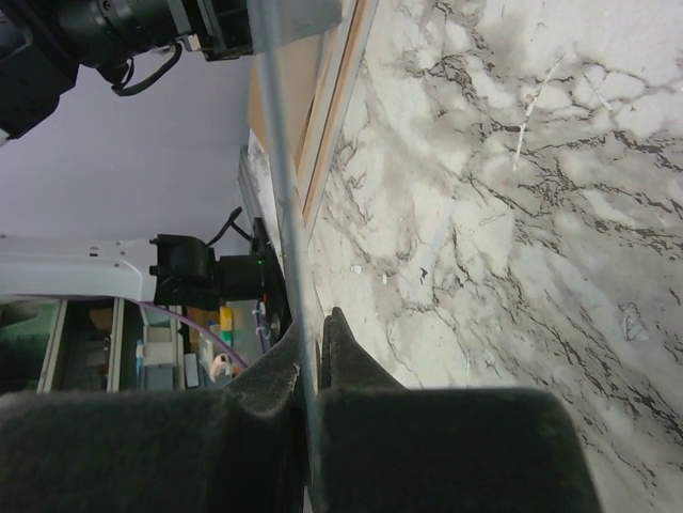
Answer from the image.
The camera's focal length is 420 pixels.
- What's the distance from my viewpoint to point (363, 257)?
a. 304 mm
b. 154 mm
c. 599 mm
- a. 304 mm
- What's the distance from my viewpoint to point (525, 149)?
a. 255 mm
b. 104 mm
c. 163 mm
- c. 163 mm
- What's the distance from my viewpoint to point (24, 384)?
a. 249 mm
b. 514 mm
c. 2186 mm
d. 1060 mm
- c. 2186 mm
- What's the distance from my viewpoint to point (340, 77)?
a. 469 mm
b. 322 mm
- b. 322 mm
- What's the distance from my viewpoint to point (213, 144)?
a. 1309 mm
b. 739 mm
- b. 739 mm
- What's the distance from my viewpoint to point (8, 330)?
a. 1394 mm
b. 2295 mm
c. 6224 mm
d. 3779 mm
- b. 2295 mm
